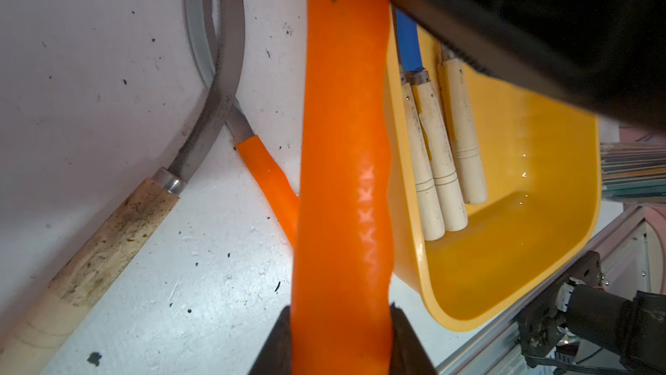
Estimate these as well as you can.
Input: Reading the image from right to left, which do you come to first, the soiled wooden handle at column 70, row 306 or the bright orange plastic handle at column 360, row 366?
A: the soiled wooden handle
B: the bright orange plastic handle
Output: B
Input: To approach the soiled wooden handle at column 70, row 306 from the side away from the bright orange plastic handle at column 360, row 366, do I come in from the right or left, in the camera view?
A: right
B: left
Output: B
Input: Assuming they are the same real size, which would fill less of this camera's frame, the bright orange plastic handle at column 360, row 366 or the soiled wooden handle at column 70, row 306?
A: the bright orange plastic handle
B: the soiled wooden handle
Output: B
